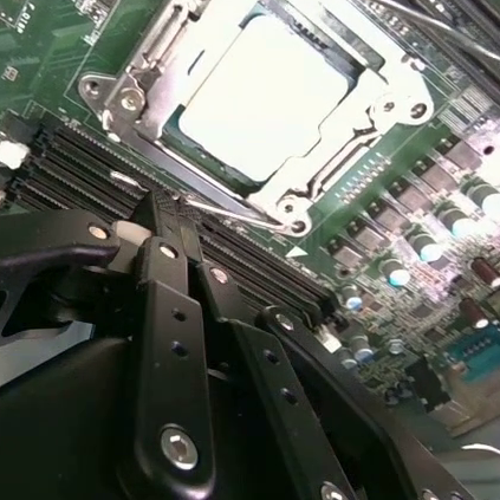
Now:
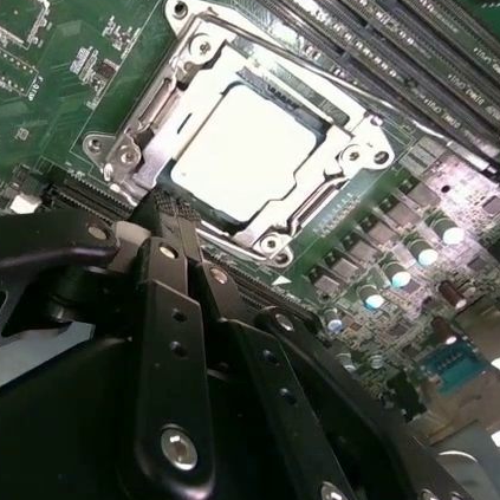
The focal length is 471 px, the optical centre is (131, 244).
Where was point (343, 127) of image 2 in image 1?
[378, 71]
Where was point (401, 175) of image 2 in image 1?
[439, 132]
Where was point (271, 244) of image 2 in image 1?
[288, 208]
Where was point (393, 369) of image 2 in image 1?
[412, 355]
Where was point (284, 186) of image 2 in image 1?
[306, 141]
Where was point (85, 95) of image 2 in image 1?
[83, 27]
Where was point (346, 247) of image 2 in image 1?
[372, 215]
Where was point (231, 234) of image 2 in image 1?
[243, 196]
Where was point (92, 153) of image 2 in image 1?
[90, 97]
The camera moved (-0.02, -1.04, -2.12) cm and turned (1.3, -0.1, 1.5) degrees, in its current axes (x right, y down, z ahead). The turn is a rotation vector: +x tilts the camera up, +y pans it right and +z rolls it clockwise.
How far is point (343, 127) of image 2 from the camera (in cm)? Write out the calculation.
In image 1: (378, 71)
Lens distortion: small
Corrected for the turn = (378, 71) rotated by (-1.3, 0.1, -1.5) degrees = (373, 77)
Disparity in y = 77 - 127 = -50 px
Pixels from centre = 77 - 244 = -167 px
Depth = (focal length * move down - pixels from centre * move ahead) / disparity = (471 * (-1.04) - (-167) * (-2.12)) / (-50) = (-489.84 - 354.04) / (-50) = -843.88 / (-50) = 16.9 cm
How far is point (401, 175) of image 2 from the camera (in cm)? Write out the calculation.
In image 1: (439, 132)
Lens distortion: small
Corrected for the turn = (439, 132) rotated by (-1.3, 0.1, -1.5) degrees = (436, 135)
Disparity in y = 135 - 175 = -40 px
Pixels from centre = 135 - 244 = -109 px
Depth = (focal length * move down - pixels from centre * move ahead) / disparity = (471 * (-1.04) - (-109) * (-2.12)) / (-40) = (-489.84 - 231.08) / (-40) = -720.92 / (-40) = 18.0 cm
